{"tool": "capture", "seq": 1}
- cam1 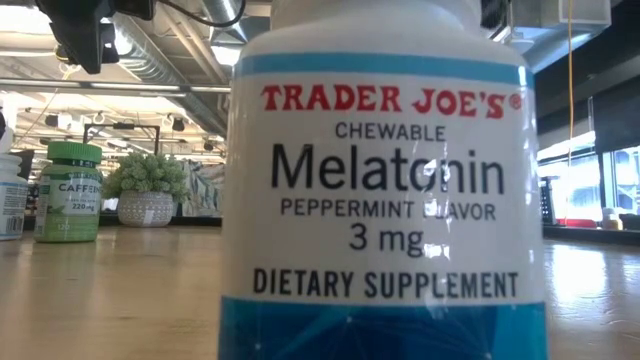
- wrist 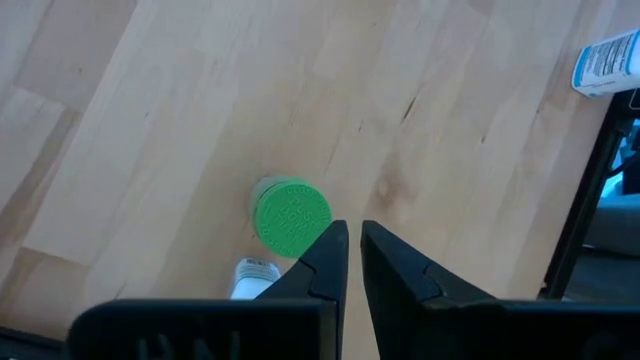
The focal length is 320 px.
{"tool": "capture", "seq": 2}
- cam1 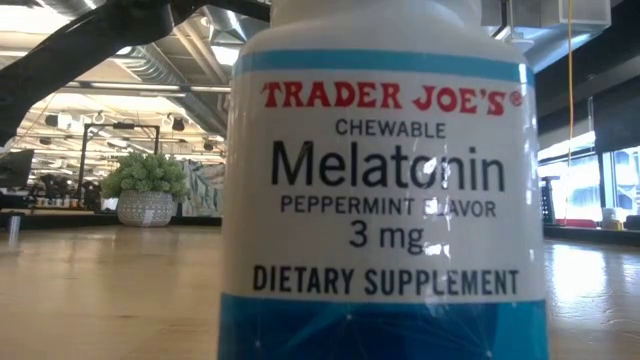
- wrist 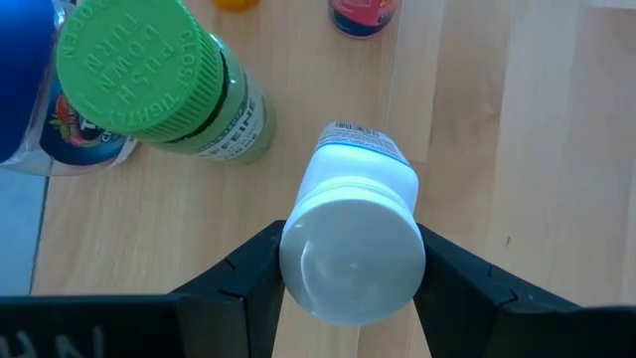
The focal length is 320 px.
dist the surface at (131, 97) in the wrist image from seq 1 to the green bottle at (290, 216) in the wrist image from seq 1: 16.1cm
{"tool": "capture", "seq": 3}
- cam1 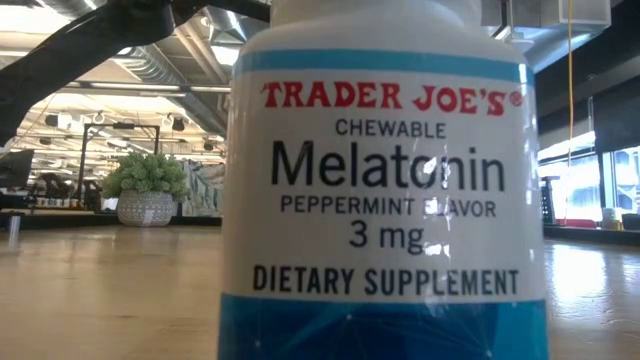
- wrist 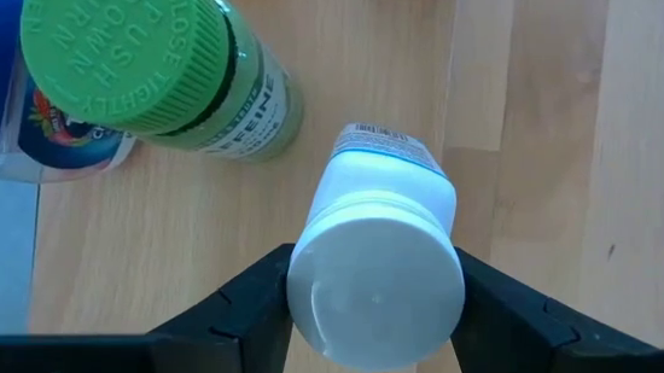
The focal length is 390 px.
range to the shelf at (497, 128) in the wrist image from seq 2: 23.0cm
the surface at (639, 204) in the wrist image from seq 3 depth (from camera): 20.5cm
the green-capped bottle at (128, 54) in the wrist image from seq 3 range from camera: 9.6cm
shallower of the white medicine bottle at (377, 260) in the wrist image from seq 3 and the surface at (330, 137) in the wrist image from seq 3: the white medicine bottle at (377, 260) in the wrist image from seq 3
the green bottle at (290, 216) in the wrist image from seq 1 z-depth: 18.7cm
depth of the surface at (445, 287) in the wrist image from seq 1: 6.4cm
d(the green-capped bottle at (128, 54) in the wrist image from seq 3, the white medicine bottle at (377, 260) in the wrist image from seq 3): 7.7cm
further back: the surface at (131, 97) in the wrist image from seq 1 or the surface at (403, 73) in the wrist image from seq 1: the surface at (403, 73) in the wrist image from seq 1
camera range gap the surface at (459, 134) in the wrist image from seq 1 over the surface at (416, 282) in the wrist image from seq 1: 25.7cm
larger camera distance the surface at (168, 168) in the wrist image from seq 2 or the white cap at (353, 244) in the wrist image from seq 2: the surface at (168, 168) in the wrist image from seq 2
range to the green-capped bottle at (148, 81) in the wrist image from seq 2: 9.9cm
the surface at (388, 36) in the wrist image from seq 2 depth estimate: 19.4cm
